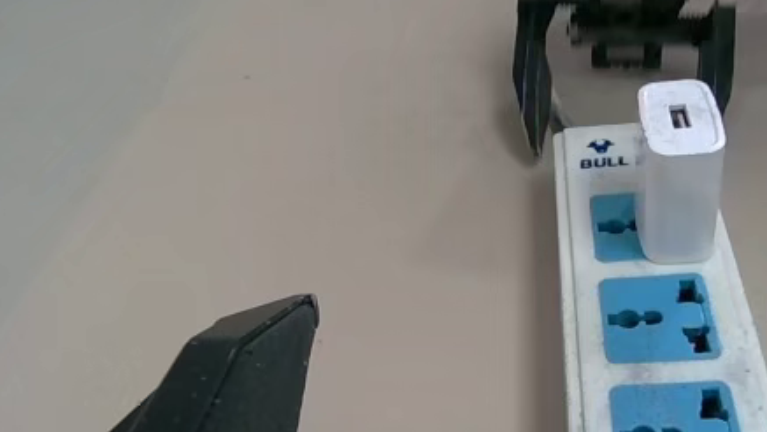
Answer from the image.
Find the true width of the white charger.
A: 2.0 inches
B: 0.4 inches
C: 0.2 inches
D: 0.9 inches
D
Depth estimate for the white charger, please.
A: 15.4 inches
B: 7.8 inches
B
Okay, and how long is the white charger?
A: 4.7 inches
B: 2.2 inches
B
